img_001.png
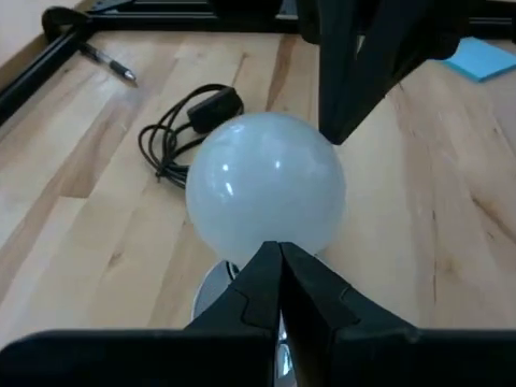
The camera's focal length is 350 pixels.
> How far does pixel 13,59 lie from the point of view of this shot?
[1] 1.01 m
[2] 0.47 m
[2] 0.47 m
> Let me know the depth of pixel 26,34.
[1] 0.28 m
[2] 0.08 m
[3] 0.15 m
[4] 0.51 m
[4] 0.51 m
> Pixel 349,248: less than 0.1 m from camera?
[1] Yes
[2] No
[2] No
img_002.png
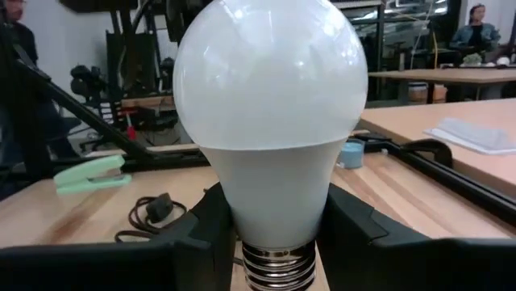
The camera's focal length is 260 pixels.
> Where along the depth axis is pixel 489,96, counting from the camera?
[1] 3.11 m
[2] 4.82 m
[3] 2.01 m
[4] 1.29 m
[3] 2.01 m
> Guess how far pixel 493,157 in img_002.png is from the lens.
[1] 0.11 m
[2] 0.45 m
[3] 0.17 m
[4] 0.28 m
[2] 0.45 m
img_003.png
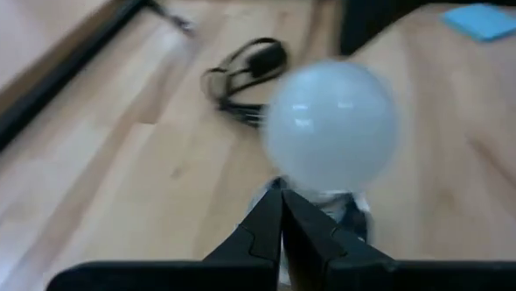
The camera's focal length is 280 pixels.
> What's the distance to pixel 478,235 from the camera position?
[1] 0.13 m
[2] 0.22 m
[2] 0.22 m
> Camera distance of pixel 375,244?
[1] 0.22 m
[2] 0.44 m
[1] 0.22 m
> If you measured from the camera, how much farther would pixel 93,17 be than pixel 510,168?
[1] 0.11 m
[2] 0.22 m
[2] 0.22 m
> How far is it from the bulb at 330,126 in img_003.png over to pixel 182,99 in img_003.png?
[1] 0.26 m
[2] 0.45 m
[1] 0.26 m
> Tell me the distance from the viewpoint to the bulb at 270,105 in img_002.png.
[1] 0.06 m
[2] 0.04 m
[1] 0.06 m
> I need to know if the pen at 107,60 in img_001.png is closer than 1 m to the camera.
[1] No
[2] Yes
[2] Yes
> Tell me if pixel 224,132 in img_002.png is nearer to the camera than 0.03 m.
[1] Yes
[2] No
[2] No
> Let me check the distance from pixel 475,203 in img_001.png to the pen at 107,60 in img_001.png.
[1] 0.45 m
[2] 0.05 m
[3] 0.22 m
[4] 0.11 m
[1] 0.45 m
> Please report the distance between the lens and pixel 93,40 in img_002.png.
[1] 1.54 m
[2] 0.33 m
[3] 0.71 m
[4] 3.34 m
[4] 3.34 m
